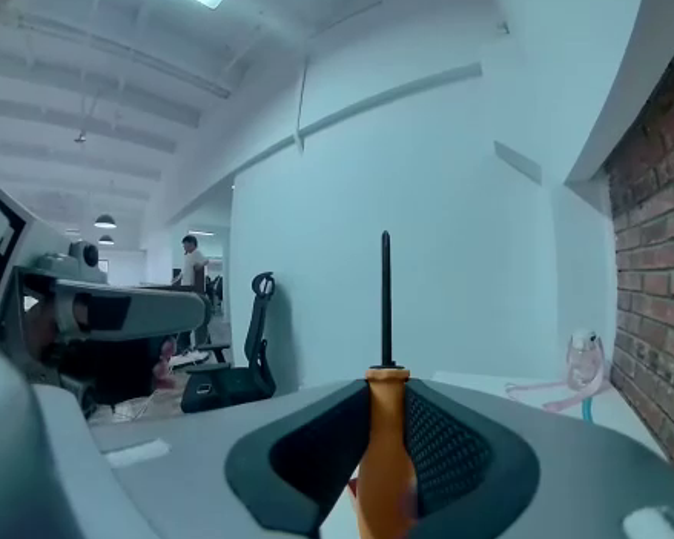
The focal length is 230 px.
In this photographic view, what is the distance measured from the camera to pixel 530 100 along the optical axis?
1.869 feet

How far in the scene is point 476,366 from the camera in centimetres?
79.7

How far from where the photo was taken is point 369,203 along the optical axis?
3.886 ft

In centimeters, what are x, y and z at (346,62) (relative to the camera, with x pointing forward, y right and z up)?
(129.3, -1.0, 142.8)

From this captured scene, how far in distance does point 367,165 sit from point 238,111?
2039mm

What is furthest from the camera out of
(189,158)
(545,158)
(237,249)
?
(189,158)

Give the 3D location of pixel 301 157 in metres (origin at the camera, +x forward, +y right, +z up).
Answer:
(1.571, -0.271, 0.787)

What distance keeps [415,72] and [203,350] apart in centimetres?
227.1

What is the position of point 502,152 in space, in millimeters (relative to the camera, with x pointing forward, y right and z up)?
(703, 636, 476)

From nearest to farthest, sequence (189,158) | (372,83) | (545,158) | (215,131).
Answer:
(545,158) → (372,83) → (215,131) → (189,158)

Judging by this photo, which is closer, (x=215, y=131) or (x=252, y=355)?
(x=252, y=355)

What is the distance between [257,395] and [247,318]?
75.9cm

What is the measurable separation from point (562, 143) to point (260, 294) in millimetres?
1703

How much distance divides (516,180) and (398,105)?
775mm

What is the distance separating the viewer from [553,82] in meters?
0.36

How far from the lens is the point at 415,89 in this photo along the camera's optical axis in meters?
1.01

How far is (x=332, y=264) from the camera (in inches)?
52.93

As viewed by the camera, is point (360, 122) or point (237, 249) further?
point (237, 249)

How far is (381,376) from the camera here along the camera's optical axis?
10.3 centimetres

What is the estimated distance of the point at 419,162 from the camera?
999 millimetres

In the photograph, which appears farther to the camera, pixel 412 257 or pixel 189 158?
pixel 189 158

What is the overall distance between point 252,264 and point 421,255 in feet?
4.70

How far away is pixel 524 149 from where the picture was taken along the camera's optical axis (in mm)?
599
